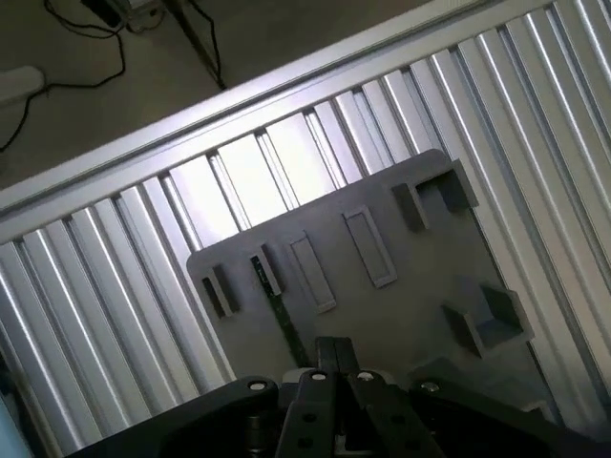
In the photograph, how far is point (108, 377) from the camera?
28.0 centimetres

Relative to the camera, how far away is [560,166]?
28.8 centimetres

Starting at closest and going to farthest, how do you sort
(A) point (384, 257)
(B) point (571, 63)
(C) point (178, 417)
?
(C) point (178, 417) → (A) point (384, 257) → (B) point (571, 63)

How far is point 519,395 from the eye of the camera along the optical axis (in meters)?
0.254

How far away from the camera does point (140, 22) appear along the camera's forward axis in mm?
1078

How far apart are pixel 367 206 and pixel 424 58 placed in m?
0.124

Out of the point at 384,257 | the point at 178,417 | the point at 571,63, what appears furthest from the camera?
the point at 571,63

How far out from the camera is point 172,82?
108.1 centimetres

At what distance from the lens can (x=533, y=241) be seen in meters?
0.286

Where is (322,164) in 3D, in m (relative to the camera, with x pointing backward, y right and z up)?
(-0.282, 0.013, 0.052)

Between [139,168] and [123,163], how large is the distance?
0.016 m

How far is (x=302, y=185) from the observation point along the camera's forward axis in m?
0.282

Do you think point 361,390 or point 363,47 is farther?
point 363,47

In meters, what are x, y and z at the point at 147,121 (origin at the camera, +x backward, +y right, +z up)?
(-1.083, -0.456, 0.324)

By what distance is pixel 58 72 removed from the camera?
1083 mm

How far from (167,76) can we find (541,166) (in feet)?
3.489

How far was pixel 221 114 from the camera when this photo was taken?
0.924 feet

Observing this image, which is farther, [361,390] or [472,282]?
[472,282]

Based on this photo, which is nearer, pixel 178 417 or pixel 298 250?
pixel 178 417

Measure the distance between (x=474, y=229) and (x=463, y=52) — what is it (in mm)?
135

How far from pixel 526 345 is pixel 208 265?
245 mm

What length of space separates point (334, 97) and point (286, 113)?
3.8cm

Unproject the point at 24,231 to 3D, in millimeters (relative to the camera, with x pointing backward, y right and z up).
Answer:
(-279, -211, 1)
